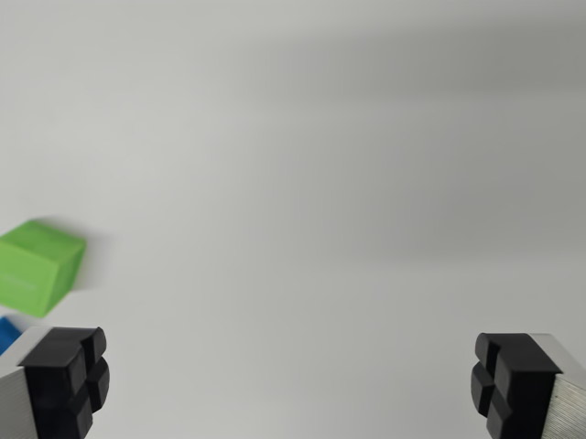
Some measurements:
the point at (232, 250) z-depth: 426 millimetres
dist the point at (138, 289) to the point at (232, 250): 97 millimetres
nearer of the point at (97, 422) and the point at (192, 147): the point at (192, 147)
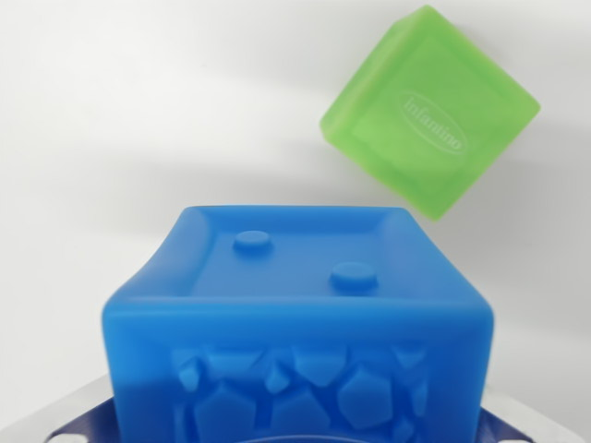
the point at (534, 155) z-depth: 217 millimetres
dist the point at (403, 22) to the point at (34, 353): 241 millimetres
nearer of the point at (34, 353) and the point at (403, 22): the point at (403, 22)
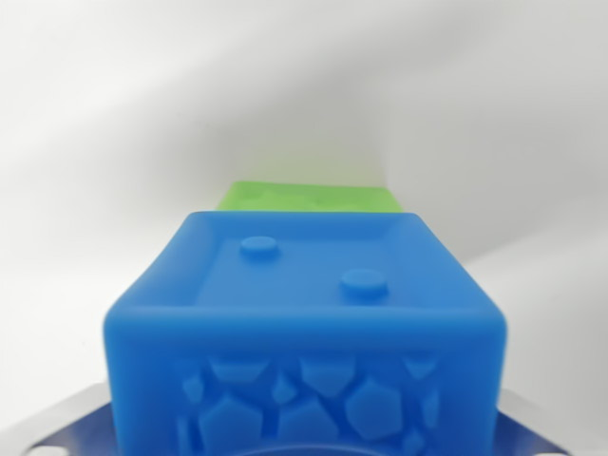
the point at (66, 278) z-depth: 173 millimetres
dist the point at (56, 219) to the point at (386, 73): 121 millimetres
